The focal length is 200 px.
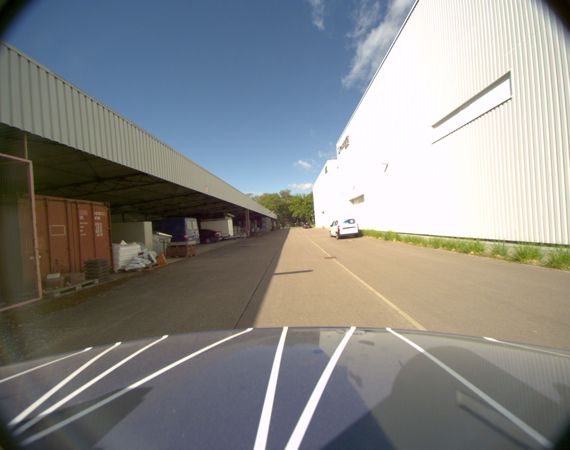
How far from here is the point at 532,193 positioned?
704 centimetres

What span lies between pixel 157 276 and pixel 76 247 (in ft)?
7.80

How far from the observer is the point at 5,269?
192 inches

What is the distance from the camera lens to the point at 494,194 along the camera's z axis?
328 inches

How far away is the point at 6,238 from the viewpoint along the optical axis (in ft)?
15.6

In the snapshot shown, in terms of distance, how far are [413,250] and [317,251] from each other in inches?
203

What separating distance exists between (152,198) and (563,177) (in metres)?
25.4

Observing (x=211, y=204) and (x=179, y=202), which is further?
(x=211, y=204)

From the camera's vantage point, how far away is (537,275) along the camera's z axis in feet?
16.3

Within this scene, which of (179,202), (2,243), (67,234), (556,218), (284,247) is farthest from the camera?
(179,202)

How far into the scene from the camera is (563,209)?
6.24 meters

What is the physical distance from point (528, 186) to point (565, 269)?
4231 millimetres

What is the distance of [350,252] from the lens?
11.1m

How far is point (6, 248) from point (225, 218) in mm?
19163

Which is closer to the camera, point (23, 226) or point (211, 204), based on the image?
point (23, 226)

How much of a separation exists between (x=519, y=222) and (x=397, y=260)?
449 cm

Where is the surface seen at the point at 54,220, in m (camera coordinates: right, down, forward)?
(-6.51, -0.19, 5.64)

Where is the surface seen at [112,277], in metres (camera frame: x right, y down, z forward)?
(-6.30, 1.81, 7.25)

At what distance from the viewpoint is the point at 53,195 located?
1393cm

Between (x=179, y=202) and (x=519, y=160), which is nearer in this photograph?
(x=519, y=160)

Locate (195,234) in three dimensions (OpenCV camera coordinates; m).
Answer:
(-6.37, 0.51, 14.12)

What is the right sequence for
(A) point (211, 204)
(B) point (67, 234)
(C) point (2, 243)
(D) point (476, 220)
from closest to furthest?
(C) point (2, 243) < (B) point (67, 234) < (D) point (476, 220) < (A) point (211, 204)

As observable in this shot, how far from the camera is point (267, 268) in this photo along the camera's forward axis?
7.83m
